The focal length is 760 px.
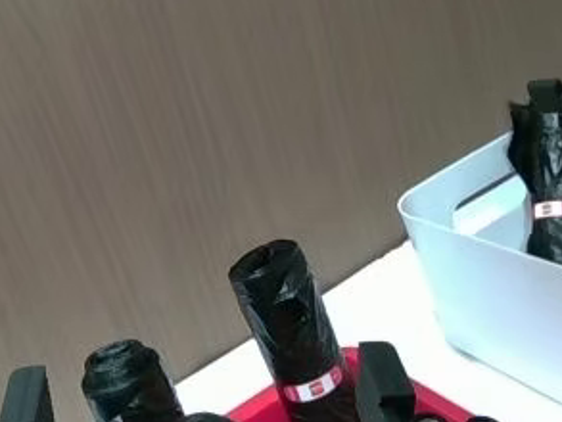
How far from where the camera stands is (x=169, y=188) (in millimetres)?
587

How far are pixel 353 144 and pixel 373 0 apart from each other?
0.415ft

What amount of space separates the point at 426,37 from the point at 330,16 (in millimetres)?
112

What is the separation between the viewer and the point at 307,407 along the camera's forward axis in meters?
0.428

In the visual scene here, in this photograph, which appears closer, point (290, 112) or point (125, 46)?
point (125, 46)

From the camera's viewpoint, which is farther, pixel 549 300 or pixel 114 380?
pixel 549 300

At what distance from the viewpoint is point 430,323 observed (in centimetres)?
62.2

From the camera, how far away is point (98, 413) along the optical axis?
1.212 feet

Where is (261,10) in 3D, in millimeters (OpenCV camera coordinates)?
(-15, -161, 599)

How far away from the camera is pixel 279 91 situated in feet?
2.051

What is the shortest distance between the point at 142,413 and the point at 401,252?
0.406 m

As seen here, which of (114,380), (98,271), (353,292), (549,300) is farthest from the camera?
(353,292)

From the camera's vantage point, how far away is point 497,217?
0.610 meters

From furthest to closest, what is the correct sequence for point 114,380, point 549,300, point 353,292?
point 353,292
point 549,300
point 114,380

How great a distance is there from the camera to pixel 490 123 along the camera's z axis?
772 millimetres

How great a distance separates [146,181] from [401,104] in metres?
0.259

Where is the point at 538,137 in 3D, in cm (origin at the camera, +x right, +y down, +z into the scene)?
(14.6, -4.4, 45.6)

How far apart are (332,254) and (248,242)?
9.2 centimetres

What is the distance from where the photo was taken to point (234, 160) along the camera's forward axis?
61.5 cm

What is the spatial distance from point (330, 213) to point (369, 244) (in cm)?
5.7

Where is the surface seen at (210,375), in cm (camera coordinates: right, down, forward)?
(-6.0, 13.4, 63.5)

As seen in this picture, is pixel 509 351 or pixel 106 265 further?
pixel 106 265

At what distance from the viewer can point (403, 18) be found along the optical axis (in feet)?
2.241
